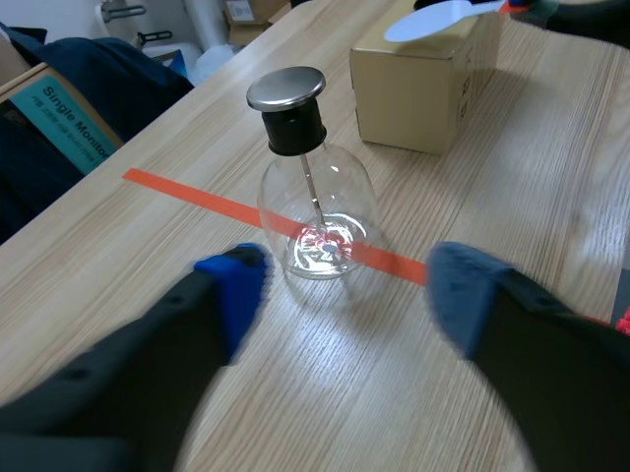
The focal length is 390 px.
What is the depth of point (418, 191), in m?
0.37
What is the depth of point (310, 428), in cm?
25.3
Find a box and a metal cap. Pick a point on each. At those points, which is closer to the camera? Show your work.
Box: pixel (40, 100), depth ~ 52.2 cm
Metal cap: pixel (285, 88), depth ~ 22.8 cm
Depths: 22.8 < 52.2
Answer: metal cap
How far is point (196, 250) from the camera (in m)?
0.38
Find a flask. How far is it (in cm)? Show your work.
Pixel: (316, 194)
Opposite edges: (272, 72), (340, 274)
Apparent span = sqrt((340 - 272)**2 + (274 - 72)**2) = 213 px
True span ~ 16.0 cm
Depth = focal length * true span / apparent span = 390 * 16.0 / 213 = 29.3 cm
